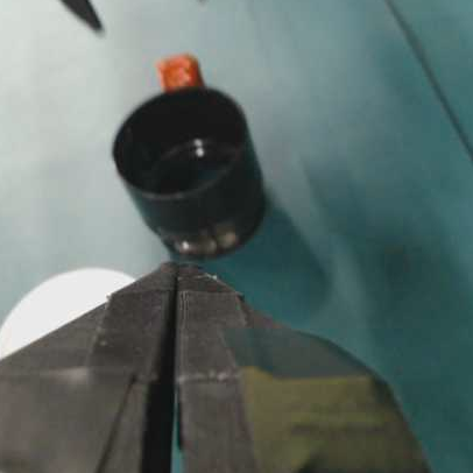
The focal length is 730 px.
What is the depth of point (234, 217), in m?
0.385
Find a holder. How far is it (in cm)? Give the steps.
Location: (189, 173)
Opposite edges: (154, 96), (238, 248)
Apparent size = sqrt((238 - 154)^2 + (248 - 96)^2) = 174 px
Physical size: about 9.3 cm
Distance from the camera = focal length * physical size / apparent size = 730 * 9.3 / 174 = 39.0 cm
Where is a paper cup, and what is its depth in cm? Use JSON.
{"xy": [53, 306], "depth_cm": 33.9}
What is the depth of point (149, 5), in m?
0.527
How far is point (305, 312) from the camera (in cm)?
37.7
